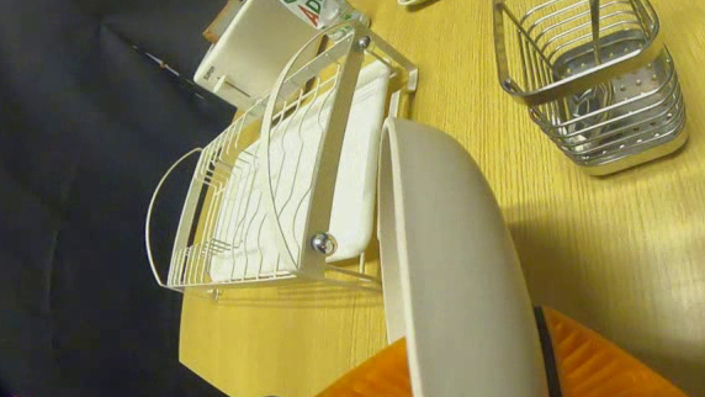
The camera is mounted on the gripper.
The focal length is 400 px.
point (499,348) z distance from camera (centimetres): 7.8
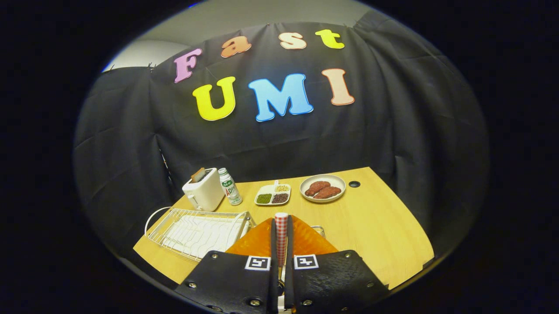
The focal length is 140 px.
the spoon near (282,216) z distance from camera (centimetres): 12.7
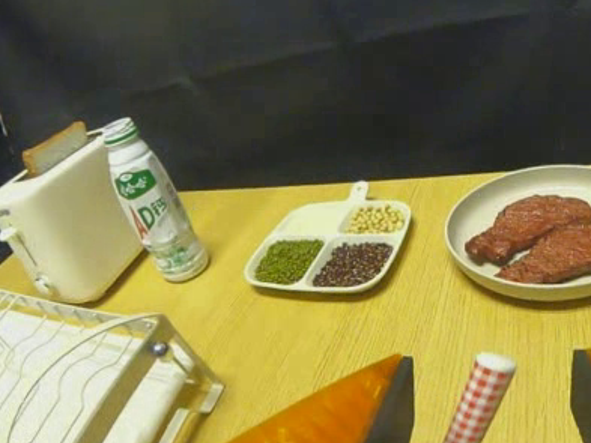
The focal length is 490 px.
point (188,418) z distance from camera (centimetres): 35.5
